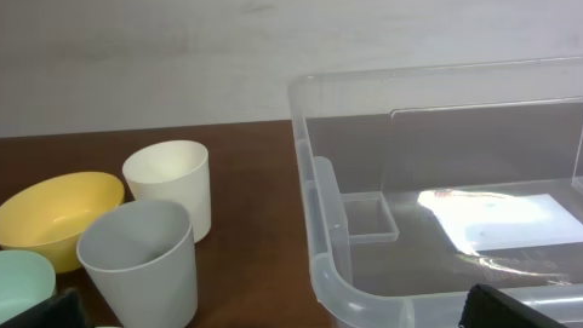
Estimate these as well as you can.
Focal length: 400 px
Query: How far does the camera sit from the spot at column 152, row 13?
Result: 557 millimeters.
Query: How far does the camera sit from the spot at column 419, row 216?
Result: 389 millimeters.
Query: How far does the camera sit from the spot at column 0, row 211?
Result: 357 millimeters.
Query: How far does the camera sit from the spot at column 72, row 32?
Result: 573 millimeters.
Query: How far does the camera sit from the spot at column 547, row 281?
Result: 310 millimeters.
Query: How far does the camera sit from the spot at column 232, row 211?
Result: 423 millimeters.
